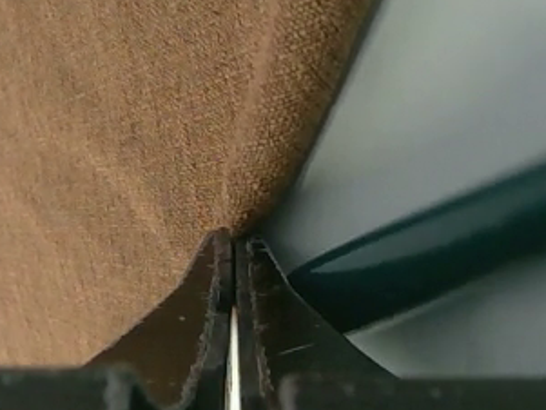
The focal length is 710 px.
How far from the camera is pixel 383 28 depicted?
0.414 feet

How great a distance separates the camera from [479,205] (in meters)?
0.11

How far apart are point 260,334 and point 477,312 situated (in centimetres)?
5.5

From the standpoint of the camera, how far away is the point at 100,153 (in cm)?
21.1

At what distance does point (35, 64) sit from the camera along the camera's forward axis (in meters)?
0.23

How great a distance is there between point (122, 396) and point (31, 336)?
292 millimetres

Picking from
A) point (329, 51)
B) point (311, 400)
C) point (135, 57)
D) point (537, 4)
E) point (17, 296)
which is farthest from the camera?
point (17, 296)

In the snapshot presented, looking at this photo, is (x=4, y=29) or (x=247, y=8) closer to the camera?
(x=247, y=8)

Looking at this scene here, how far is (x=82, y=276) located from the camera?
247 millimetres

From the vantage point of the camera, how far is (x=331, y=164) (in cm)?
14.4

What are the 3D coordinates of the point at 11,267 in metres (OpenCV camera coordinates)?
(-0.116, 0.028, 0.304)

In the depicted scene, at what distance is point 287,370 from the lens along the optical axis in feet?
0.26

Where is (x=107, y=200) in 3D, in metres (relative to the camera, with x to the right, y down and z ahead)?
(-0.052, -0.002, 0.216)

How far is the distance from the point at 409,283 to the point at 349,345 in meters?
0.04

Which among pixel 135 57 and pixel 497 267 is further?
pixel 135 57

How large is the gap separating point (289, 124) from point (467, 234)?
0.05 m

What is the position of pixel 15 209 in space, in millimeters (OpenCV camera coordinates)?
(-106, 2, 281)

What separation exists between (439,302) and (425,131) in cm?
3.2

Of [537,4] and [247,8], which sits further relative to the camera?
[247,8]

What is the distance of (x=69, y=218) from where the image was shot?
0.24m

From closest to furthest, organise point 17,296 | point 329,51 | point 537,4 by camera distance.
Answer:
point 537,4 < point 329,51 < point 17,296

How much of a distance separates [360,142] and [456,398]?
0.349ft

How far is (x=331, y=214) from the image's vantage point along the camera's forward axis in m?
0.15
